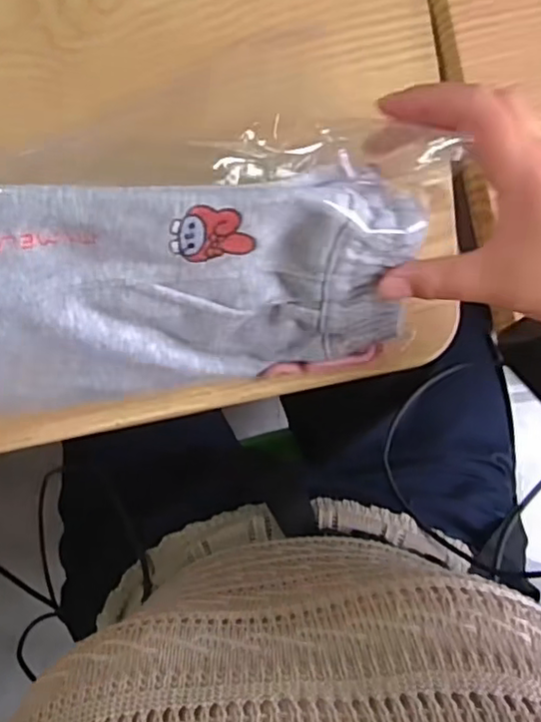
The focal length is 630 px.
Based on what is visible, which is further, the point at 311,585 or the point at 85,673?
the point at 311,585

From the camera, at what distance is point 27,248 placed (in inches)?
10.63

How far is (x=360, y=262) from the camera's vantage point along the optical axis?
0.980 feet

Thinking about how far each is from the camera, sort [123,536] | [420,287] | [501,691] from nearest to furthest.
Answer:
[501,691], [420,287], [123,536]

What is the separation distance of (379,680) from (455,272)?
0.17 m

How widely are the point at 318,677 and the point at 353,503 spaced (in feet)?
0.95

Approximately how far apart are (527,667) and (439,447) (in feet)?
1.13

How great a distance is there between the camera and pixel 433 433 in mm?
562

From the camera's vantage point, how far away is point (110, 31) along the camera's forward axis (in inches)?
16.43

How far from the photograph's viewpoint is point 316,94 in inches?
16.14

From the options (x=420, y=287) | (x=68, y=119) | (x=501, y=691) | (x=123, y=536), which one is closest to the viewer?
(x=501, y=691)

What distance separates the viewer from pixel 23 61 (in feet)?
1.35

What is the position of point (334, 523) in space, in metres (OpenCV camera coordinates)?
(0.049, 0.126, 0.484)

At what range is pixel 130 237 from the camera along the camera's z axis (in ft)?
0.90

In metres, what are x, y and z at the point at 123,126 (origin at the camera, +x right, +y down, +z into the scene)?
(-0.095, -0.150, 0.408)

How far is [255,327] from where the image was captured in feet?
1.12

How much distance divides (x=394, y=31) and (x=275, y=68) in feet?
0.26

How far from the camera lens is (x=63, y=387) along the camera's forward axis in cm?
34.1

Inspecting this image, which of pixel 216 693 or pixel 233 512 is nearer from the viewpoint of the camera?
pixel 216 693

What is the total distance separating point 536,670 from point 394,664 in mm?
49

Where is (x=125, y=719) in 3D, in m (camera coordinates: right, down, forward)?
(-0.053, 0.133, 0.219)

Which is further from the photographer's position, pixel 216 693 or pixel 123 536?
pixel 123 536

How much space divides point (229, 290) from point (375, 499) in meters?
0.28
